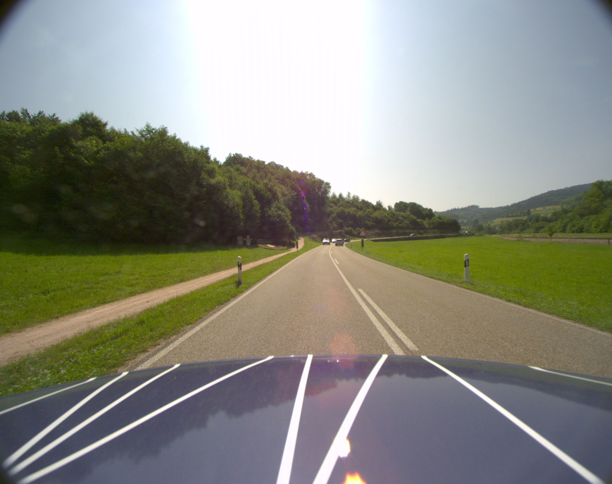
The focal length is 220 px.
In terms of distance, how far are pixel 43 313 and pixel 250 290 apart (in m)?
5.19

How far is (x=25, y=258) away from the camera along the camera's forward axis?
14927 mm

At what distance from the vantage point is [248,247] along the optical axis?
1439 inches

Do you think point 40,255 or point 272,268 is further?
point 40,255

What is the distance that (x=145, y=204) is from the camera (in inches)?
1038

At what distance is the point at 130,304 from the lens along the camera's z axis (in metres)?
6.68

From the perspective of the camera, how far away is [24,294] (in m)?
6.86

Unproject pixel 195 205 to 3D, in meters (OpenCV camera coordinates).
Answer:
(-14.16, -4.63, 28.55)

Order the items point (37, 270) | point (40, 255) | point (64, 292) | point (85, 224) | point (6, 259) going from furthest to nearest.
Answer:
point (85, 224) > point (40, 255) > point (6, 259) > point (37, 270) > point (64, 292)

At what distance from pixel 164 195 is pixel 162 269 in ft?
78.0

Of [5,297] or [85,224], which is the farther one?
[85,224]

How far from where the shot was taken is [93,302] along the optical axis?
6691 mm

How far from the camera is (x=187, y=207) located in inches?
1141

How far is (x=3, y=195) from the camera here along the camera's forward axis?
27638 mm

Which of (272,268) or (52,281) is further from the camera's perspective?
(272,268)

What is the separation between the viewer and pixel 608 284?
26.5 ft

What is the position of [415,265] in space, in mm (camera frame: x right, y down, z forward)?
(8028, 1709, 15984)

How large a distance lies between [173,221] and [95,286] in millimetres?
20629

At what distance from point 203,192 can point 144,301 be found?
26335mm

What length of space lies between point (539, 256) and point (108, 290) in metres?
28.6

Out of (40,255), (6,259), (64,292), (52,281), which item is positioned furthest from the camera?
(40,255)

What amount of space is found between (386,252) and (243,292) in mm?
28779

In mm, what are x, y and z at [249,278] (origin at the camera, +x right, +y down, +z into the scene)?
(-2532, 1632, 9843)
